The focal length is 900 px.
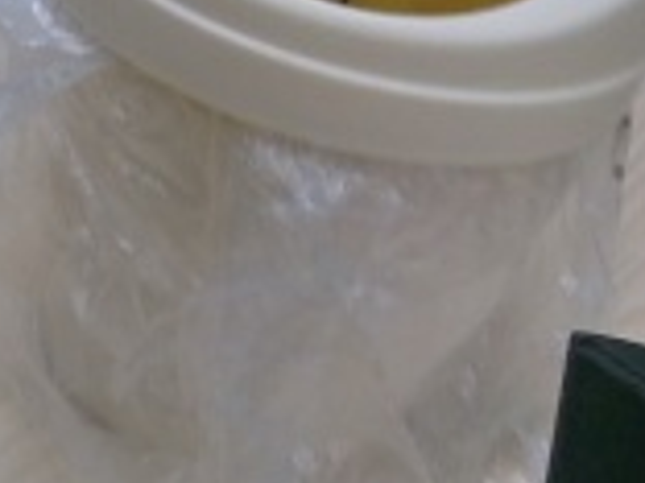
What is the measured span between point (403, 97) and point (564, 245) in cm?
11.2

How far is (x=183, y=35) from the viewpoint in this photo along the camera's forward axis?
155 millimetres

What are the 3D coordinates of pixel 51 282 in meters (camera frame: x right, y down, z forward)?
(-0.066, 0.010, 0.213)

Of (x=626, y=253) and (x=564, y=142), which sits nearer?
(x=564, y=142)

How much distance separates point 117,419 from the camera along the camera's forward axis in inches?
8.84

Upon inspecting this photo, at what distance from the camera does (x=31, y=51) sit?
0.562ft

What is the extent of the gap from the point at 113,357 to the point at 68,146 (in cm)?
5.2

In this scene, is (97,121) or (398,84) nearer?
(398,84)

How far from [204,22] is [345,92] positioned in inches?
1.03

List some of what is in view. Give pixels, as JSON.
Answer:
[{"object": "crumpled clear plastic bag", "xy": [291, 456]}]

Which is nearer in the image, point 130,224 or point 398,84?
point 398,84

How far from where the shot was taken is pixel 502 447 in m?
0.28

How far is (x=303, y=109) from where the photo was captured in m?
0.16

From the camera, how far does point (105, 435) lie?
23.3cm

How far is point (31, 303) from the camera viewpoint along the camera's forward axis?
0.23 m

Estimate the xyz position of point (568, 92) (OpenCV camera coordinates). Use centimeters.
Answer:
(4.1, -2.5, 17.1)

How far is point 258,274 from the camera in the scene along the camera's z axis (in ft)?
0.59

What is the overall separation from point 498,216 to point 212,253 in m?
0.06
